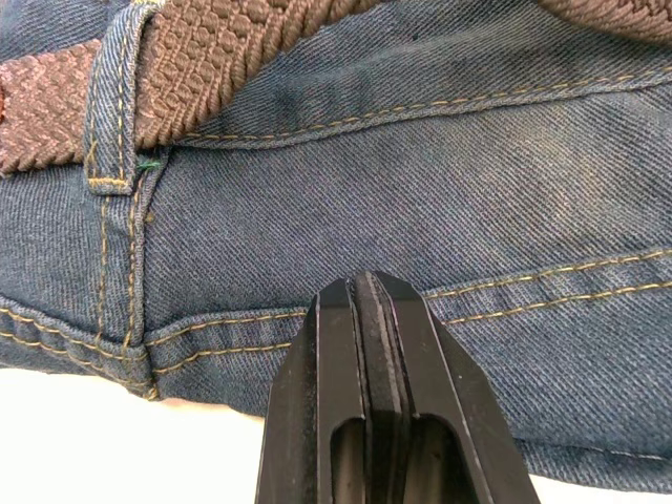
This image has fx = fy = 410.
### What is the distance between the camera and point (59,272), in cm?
11.0 cm

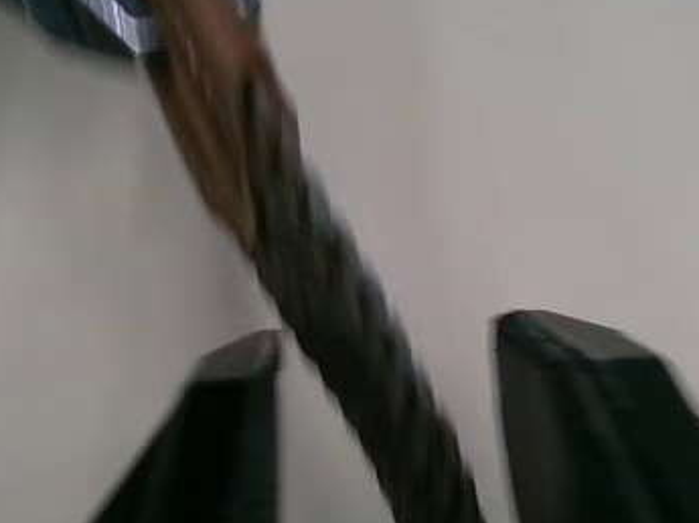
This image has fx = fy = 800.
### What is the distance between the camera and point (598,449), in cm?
6.5 cm

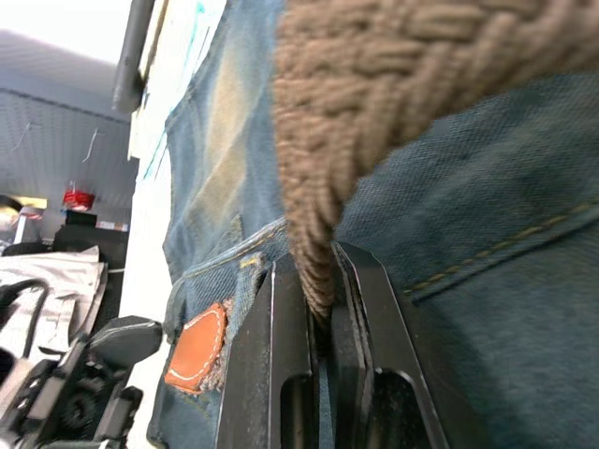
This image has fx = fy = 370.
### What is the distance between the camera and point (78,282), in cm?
117.9 cm

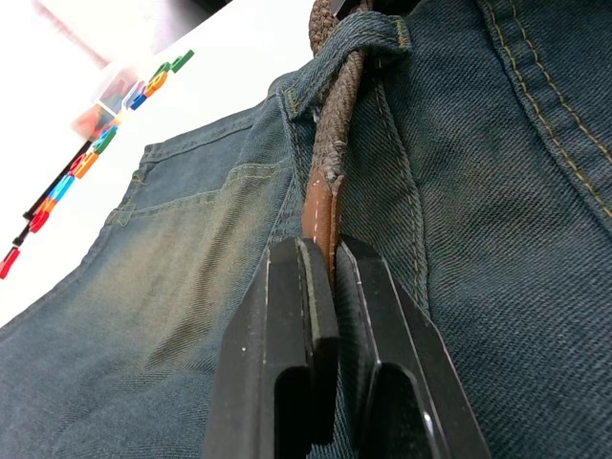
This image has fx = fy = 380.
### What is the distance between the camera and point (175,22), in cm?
77.8 cm

